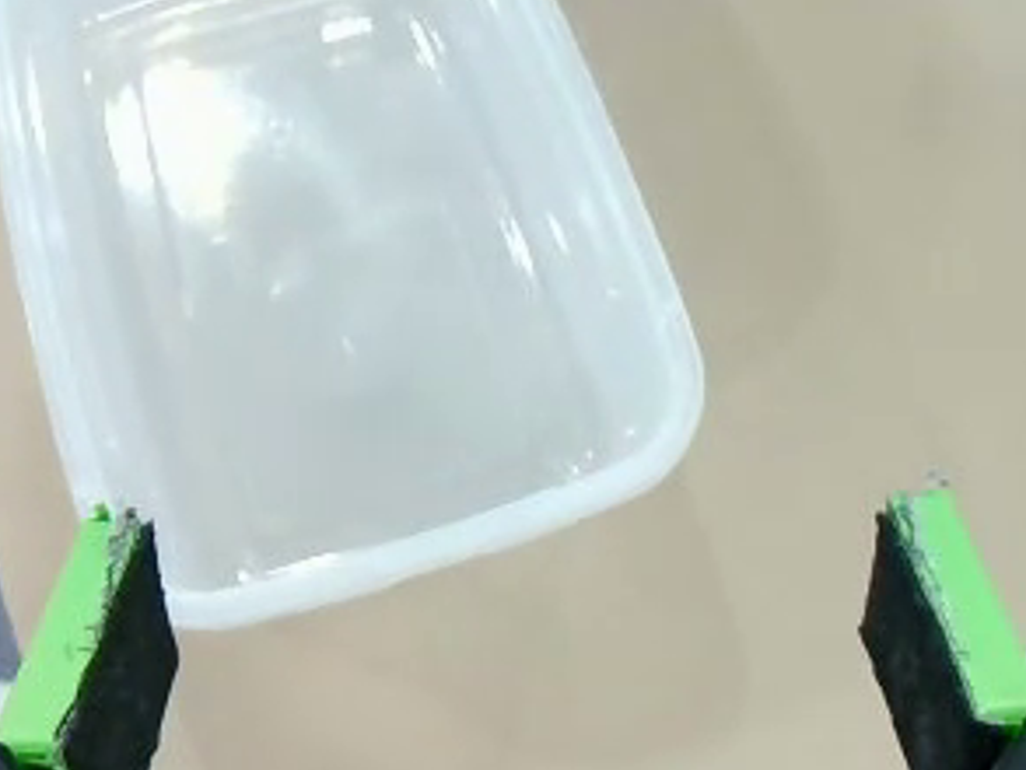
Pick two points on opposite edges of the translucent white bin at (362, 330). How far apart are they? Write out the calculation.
Actual span ≈ 21.3 cm
Opposite edges: (20, 275), (593, 89)
Span in pixels = √((593 - 20)² + (275 - 89)²) = 602 px
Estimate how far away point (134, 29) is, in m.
0.578
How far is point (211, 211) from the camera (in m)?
0.547
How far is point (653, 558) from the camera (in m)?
0.499
